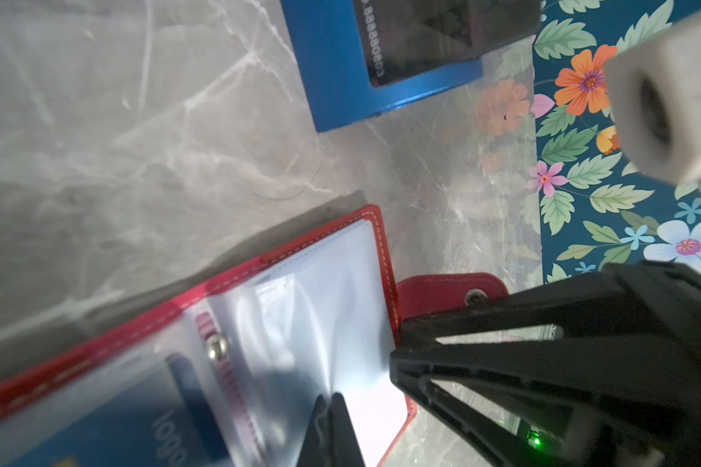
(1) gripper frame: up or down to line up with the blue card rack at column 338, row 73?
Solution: Move the gripper up.
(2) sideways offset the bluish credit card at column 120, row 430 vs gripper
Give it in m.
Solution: Close to 0.049 metres left.
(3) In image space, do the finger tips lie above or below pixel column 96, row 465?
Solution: The finger tips appear above pixel column 96, row 465 in the camera image.
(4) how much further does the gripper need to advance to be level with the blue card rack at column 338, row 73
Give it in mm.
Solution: About 43 millimetres, forward only.
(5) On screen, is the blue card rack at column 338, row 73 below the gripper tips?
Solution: No.
